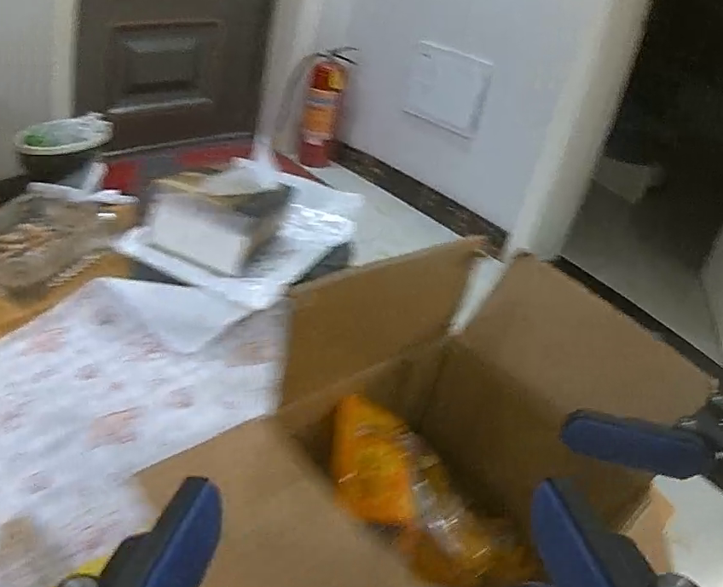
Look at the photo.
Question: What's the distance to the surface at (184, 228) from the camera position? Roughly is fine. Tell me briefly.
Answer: The surface at (184, 228) sits about 0.5 m away.

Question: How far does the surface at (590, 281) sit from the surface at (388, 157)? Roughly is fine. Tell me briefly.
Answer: I'd say 0.9 m.

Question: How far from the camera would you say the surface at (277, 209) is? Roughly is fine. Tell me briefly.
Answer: The camera is 0.5 m from the surface at (277, 209).

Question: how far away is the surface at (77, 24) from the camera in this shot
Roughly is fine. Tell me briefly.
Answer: About 1.5 m.

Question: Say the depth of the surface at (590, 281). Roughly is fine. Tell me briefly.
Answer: It's about 1.8 m away.

